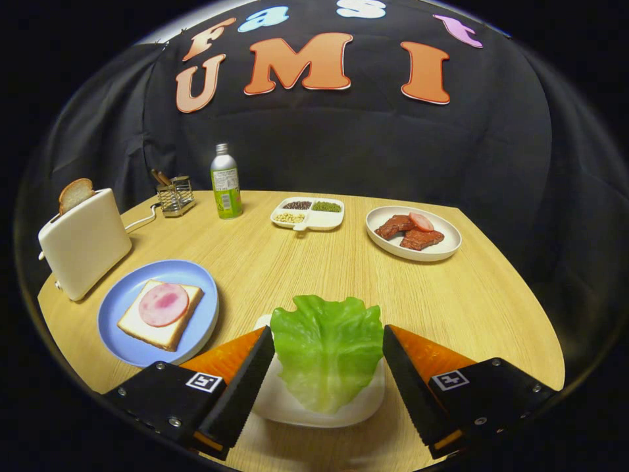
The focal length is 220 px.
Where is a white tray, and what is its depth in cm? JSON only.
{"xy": [322, 220], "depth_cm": 47.2}
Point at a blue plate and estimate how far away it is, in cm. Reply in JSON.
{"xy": [181, 272], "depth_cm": 27.9}
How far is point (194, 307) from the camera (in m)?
0.233
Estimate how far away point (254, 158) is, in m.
0.707
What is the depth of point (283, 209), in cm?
51.1
